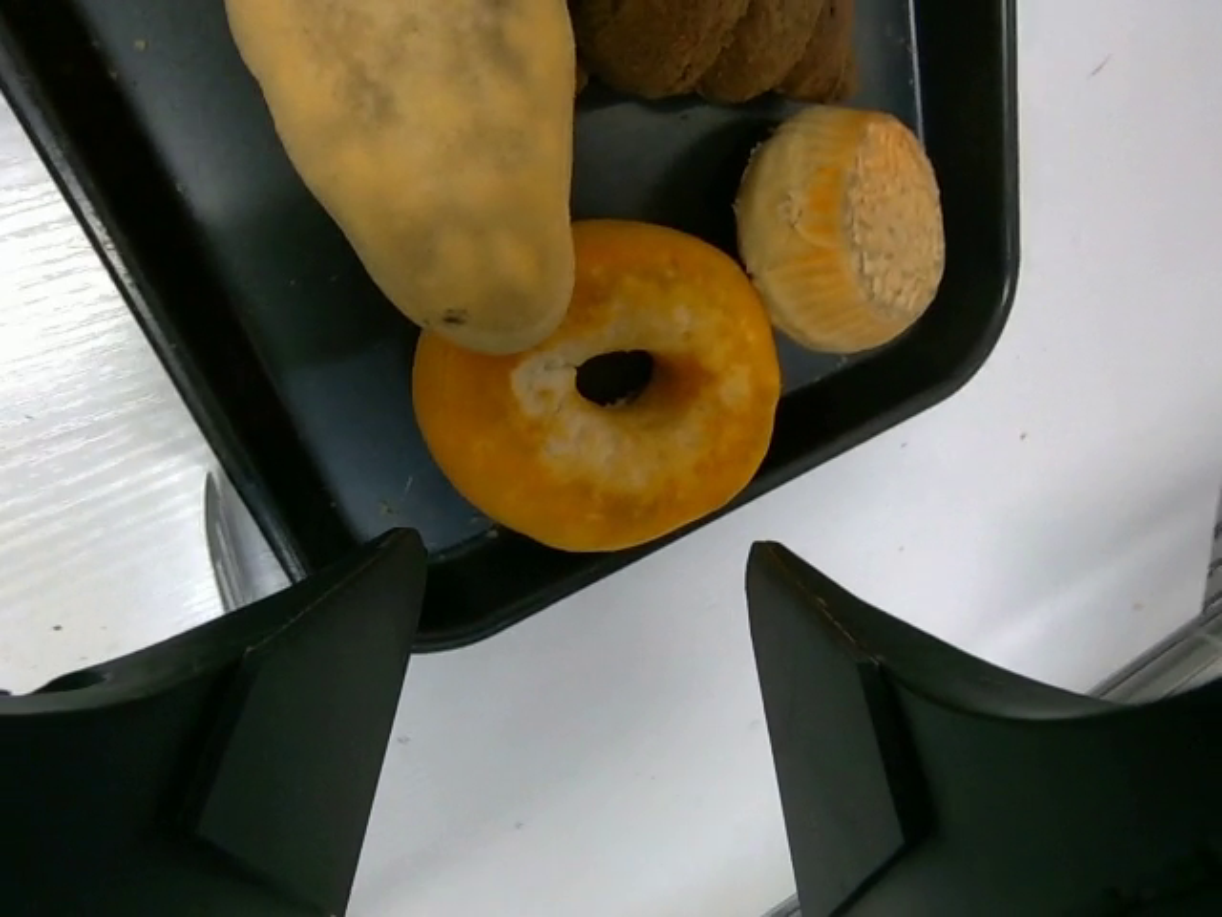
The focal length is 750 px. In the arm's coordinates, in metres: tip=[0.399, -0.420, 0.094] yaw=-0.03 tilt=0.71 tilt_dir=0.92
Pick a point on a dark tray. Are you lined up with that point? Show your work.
Dark tray: pixel (287, 354)
Spot straight below the gripper: (519, 491)
Error right in the picture: about -0.045 m
Error up in the picture: about 0.031 m
Picture right, in the arm's axes = (cos(yaw), sin(yaw)) = (cos(-0.03), sin(-0.03)) = (1.000, -0.030)
Picture up, in the arm's axes = (-sin(yaw), cos(yaw)) = (0.030, 1.000)
Move = error right * picture right + error up * picture up = -0.045 * (1.000, -0.030) + 0.031 * (0.030, 1.000) = (-0.044, 0.032) m
New position = tip + move = (0.399, -0.420) + (-0.044, 0.032) = (0.355, -0.388) m
Distance to move = sqrt((-0.044)^2 + 0.032^2) = 0.054 m
Lined up (within 0.02 m)? 0.054 >= 0.02, so no
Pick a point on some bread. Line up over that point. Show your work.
Bread: pixel (774, 33)
Spot straight below the gripper: (519, 491)
Error right in the picture: about 0.060 m
Error up in the picture: about 0.102 m
Picture right, in the arm's axes = (cos(yaw), sin(yaw)) = (cos(-0.03), sin(-0.03)) = (1.000, -0.030)
Picture up, in the arm's axes = (-sin(yaw), cos(yaw)) = (0.030, 1.000)
Move = error right * picture right + error up * picture up = 0.060 * (1.000, -0.030) + 0.102 * (0.030, 1.000) = (0.063, 0.100) m
New position = tip + move = (0.399, -0.420) + (0.063, 0.100) = (0.462, -0.320) m
Distance to move = sqrt(0.063^2 + 0.100^2) = 0.118 m
Lined up before the move (within 0.02 m)? 0.118 >= 0.02, so no
